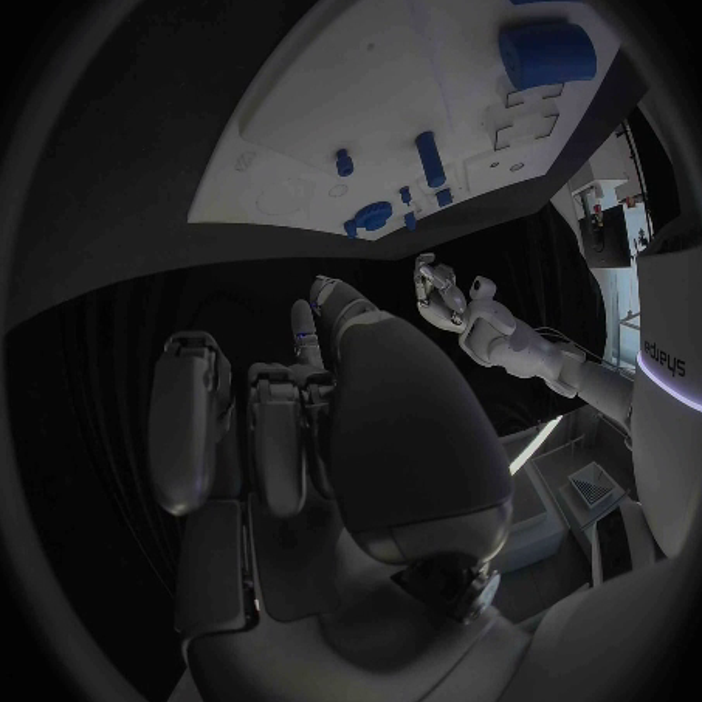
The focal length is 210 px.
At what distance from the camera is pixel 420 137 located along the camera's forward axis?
129 millimetres

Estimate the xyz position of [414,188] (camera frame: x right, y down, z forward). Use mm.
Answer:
(90, -184, 252)

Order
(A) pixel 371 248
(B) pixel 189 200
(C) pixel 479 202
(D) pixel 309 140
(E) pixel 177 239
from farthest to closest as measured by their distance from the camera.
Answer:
(A) pixel 371 248 > (C) pixel 479 202 > (E) pixel 177 239 > (B) pixel 189 200 > (D) pixel 309 140

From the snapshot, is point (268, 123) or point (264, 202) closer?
point (268, 123)

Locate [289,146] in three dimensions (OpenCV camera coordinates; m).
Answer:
(-0.042, -0.110, 0.111)

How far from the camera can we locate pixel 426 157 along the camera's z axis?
13.3cm

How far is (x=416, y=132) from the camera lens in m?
0.125

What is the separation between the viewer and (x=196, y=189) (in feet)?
0.419

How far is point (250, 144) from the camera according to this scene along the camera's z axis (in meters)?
0.109

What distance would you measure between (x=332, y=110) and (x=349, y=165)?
0.139 feet

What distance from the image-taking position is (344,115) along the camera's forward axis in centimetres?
9.9

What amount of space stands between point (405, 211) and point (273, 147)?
0.941ft

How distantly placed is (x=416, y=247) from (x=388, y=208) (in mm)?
454

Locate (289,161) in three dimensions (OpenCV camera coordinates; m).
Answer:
(-0.052, -0.126, 0.142)

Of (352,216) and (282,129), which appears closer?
(282,129)

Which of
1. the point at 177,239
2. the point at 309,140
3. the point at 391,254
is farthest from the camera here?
the point at 391,254

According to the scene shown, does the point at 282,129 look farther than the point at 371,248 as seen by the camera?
No

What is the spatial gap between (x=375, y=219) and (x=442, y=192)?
0.353ft

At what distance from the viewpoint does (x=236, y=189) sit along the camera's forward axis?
0.148m

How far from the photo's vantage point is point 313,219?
26.4 centimetres

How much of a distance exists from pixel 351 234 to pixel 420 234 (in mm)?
311

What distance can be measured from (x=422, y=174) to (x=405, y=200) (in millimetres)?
40

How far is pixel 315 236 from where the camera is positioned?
335 millimetres
